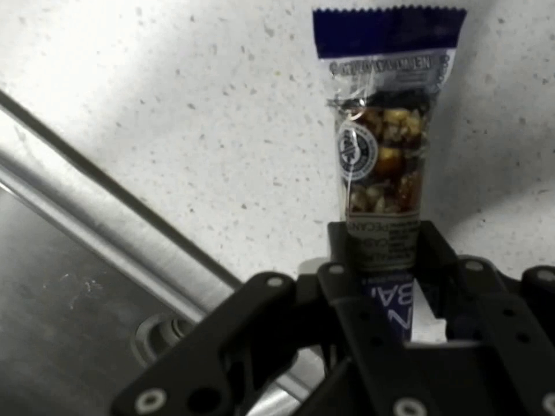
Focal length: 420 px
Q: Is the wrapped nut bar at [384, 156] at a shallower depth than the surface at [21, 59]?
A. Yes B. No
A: A
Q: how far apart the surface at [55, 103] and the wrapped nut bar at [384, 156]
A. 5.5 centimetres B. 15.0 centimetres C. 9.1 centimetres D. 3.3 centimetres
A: B
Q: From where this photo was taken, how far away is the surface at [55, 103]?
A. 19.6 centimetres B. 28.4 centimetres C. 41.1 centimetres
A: A
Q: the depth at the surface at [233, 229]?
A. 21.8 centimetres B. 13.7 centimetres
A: A
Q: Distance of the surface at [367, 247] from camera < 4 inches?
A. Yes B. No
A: B
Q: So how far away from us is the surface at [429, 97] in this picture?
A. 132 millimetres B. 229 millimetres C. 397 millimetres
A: A
